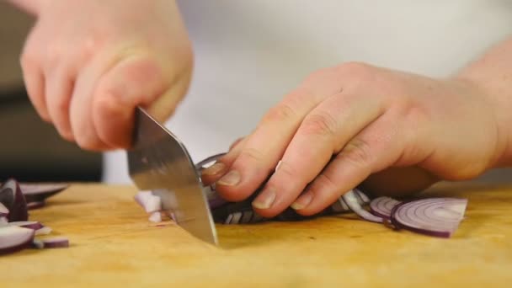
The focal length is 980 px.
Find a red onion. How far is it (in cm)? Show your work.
Position in the image: (430, 216)
Edges: (391, 218), (463, 214)
Apparent size = √((463 − 391)² + (218 − 214)²) = 72 px
Real size ≈ 4.2 cm
Depth = focal length × real size / apparent size = 980 × 4.2 / 72 = 57.2 cm
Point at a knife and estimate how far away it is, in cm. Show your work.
Position in the image: (170, 176)
Edges: (135, 114), (212, 243)
Apparent size = √((212 − 135)² + (243 − 114)²) = 150 px
Real size ≈ 8.8 cm
Depth = focal length × real size / apparent size = 980 × 8.8 / 150 = 57.5 cm
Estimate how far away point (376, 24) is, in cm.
78.4
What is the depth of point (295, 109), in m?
0.593
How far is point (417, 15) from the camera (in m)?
0.774
